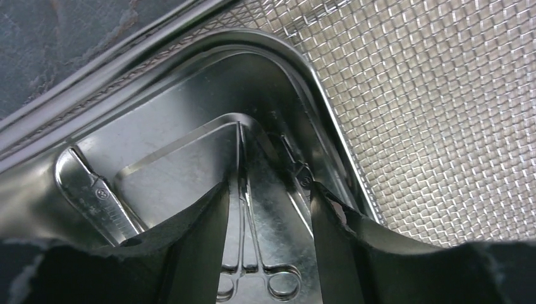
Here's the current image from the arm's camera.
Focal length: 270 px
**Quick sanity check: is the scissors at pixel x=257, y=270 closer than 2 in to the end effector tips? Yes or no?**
no

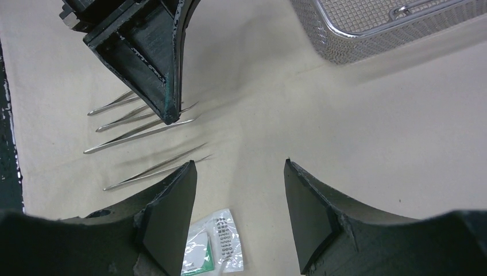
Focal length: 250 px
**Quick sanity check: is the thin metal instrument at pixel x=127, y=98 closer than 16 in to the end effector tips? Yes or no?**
yes

